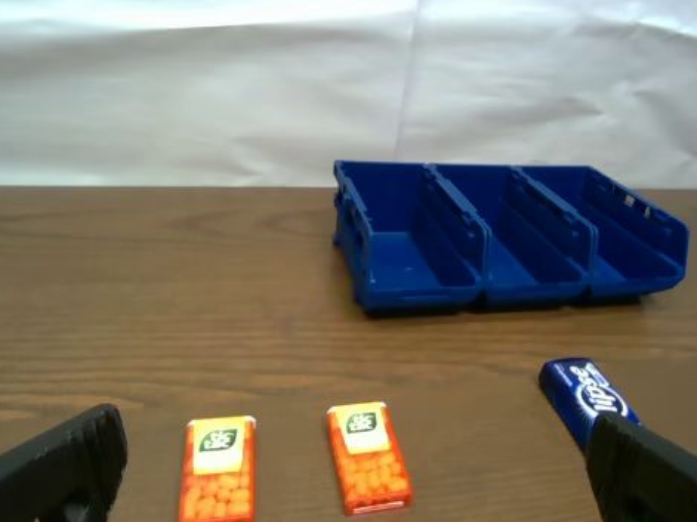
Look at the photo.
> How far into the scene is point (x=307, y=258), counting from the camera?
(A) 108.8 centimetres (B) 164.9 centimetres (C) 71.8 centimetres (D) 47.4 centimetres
(D)
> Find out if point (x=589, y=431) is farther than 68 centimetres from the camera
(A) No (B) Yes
(A)
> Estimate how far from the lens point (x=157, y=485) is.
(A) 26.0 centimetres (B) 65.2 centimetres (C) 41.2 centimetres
(A)
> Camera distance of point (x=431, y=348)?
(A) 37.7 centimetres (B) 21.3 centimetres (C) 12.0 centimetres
(A)
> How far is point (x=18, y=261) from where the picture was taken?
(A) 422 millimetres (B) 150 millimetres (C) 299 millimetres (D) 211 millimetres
(A)
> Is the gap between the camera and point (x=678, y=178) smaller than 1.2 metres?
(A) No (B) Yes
(B)
